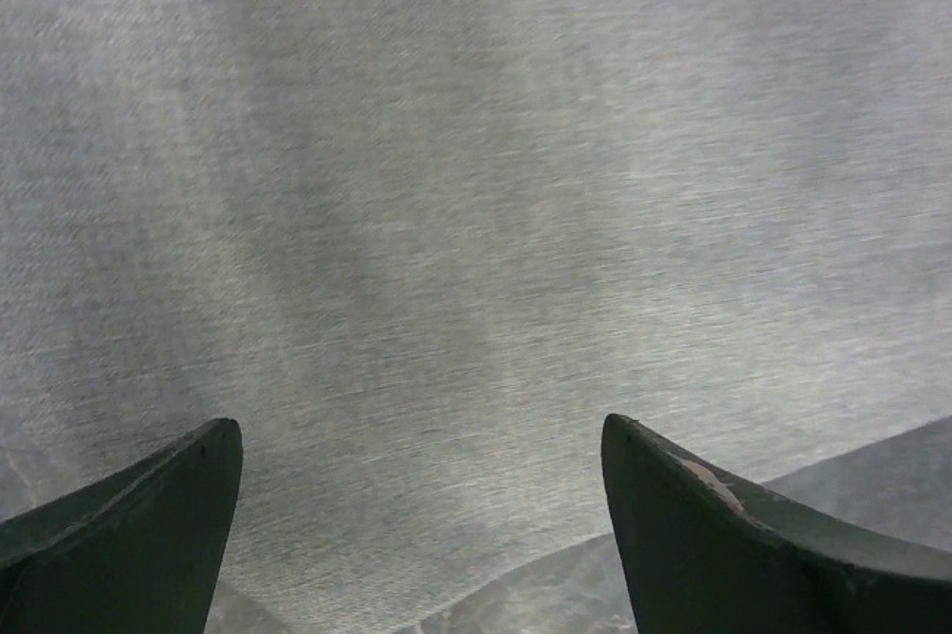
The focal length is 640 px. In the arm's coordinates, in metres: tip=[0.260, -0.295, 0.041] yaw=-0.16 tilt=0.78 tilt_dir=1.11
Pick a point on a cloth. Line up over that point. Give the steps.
Cloth: at (409, 231)
Where the gripper would land: (386, 403)
Error right in the picture ≈ 0.007 m
Error up in the picture ≈ 0.049 m
Picture right, in the arm's axes = (cos(yaw), sin(yaw)) = (cos(-0.16), sin(-0.16)) = (0.987, -0.159)
Picture up, in the arm's axes = (-sin(yaw), cos(yaw)) = (0.159, 0.987)
Move = error right × picture right + error up × picture up = 0.007 × (0.987, -0.159) + 0.049 × (0.159, 0.987) = (0.015, 0.047) m
New position = tip + move = (0.260, -0.295) + (0.015, 0.047) = (0.275, -0.248) m
Length of the move = √(0.015² + 0.047²) = 0.049 m
Lined up before the move (within 0.02 m)? 0.049 ≥ 0.02, so no
